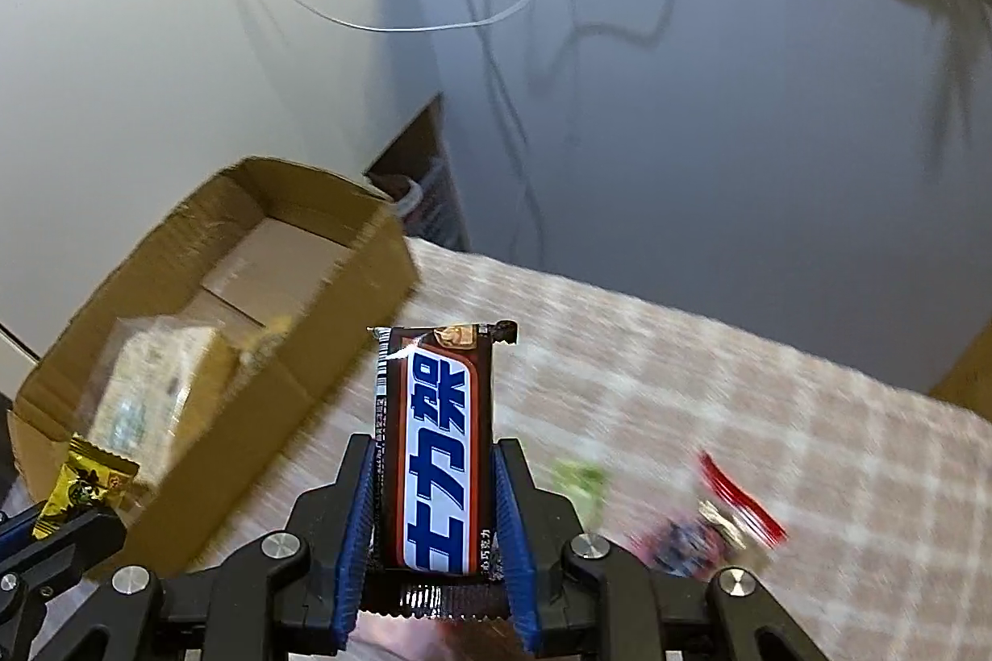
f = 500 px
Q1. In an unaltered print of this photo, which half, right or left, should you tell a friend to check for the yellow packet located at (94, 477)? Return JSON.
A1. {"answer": "left"}

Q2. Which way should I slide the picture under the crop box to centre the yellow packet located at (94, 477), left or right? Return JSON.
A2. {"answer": "right"}

